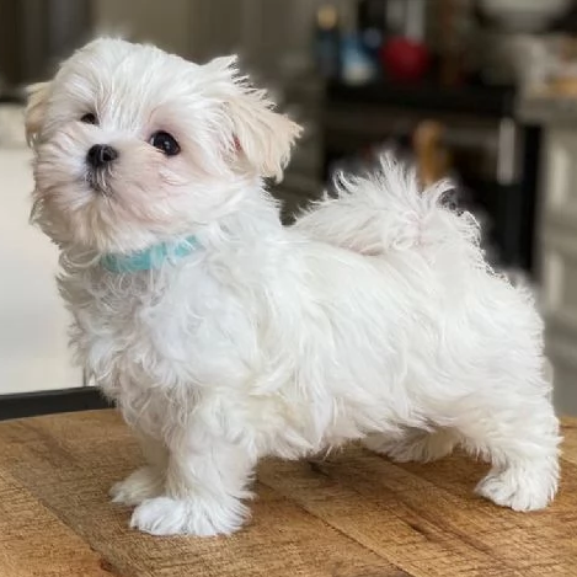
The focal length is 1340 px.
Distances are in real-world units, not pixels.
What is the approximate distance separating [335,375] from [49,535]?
26 centimetres

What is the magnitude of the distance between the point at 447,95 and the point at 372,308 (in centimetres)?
222

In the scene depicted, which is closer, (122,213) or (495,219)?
(122,213)

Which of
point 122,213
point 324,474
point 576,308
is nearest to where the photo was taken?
point 122,213

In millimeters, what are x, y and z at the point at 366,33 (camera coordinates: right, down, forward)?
(226, -742, 3912)

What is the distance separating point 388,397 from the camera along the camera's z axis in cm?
109

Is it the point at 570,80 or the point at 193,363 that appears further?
the point at 570,80

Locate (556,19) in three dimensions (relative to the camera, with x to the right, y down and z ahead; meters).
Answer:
(0.71, -0.71, 3.56)

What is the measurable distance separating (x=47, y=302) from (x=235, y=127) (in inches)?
38.4

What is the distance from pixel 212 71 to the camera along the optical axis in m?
1.05

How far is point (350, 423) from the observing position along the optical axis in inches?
43.2

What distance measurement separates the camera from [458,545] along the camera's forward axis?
104 centimetres

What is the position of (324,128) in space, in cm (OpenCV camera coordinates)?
(10, -44, 370)

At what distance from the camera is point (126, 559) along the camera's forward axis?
3.27 ft

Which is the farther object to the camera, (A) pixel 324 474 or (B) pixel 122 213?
(A) pixel 324 474

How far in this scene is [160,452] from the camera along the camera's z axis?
1143 mm

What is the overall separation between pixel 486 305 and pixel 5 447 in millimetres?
471

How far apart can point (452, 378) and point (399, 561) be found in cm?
18

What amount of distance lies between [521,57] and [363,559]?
7.97 ft

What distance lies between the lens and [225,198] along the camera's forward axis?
3.38 ft

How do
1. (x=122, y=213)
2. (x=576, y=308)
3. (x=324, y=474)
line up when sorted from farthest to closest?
(x=576, y=308), (x=324, y=474), (x=122, y=213)

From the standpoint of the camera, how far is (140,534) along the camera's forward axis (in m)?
1.05

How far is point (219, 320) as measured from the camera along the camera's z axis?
1038 millimetres
